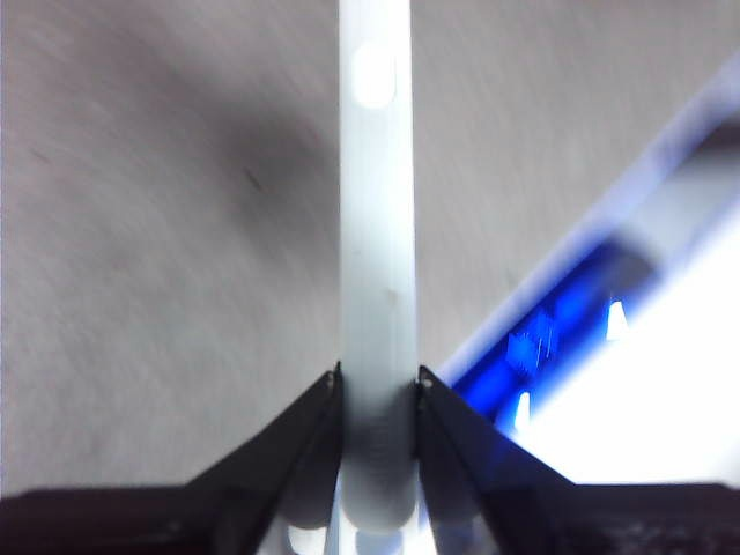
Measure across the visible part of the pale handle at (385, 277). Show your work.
Actual span ≈ 1.6 cm
Edge pixels: (340, 277), (414, 277)
Span in the image = 414 − 340 = 74 px
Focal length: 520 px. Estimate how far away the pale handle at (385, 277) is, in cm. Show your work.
Depth = focal length × actual span ÷ span in the image = 520 × 1.6 ÷ 74 = 11.2 cm
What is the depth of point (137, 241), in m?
0.299
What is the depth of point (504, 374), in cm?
28.7
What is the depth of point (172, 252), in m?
0.298
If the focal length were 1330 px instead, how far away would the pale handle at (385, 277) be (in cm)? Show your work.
Depth = focal length × actual span ÷ span in the image = 1330 × 1.6 ÷ 74 = 28.8 cm
